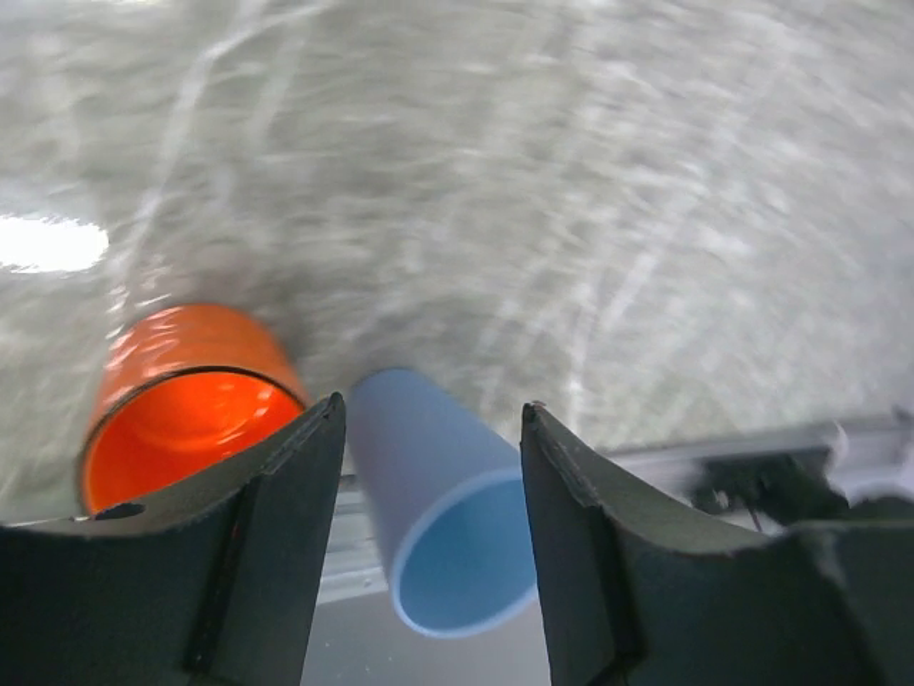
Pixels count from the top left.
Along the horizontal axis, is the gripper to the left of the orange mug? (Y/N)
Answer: N
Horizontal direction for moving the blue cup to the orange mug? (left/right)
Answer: Left
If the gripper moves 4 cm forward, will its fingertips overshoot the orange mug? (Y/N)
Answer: N
